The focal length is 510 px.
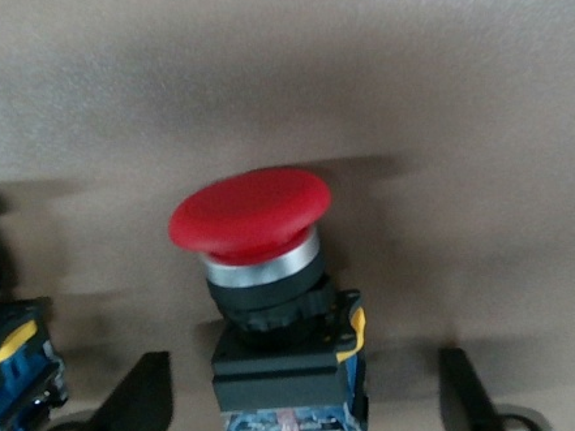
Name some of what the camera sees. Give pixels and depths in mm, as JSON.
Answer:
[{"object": "red cap", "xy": [250, 211], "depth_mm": 124}]

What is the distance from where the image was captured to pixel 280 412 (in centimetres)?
13.5

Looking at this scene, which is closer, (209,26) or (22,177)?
(209,26)

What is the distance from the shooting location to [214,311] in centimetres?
16.2

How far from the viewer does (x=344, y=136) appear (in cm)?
13.2

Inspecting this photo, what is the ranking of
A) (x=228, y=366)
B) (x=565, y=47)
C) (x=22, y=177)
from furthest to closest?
1. (x=22, y=177)
2. (x=228, y=366)
3. (x=565, y=47)

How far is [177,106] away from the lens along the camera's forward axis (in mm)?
138

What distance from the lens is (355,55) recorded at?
0.405 feet

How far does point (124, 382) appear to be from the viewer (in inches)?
5.50

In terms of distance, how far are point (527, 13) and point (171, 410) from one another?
15.0 centimetres

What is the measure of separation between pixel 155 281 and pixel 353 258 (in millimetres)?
61

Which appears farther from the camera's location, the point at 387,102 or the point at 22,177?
the point at 22,177

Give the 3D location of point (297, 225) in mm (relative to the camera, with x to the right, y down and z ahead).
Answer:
(3, 2, 122)

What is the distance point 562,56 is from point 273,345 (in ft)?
0.332

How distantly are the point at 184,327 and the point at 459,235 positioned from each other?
0.089 m

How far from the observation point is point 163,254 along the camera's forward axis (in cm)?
15.6

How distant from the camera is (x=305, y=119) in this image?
5.22 inches

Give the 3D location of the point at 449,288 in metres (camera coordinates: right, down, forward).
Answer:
(0.046, 0.021, 0.142)
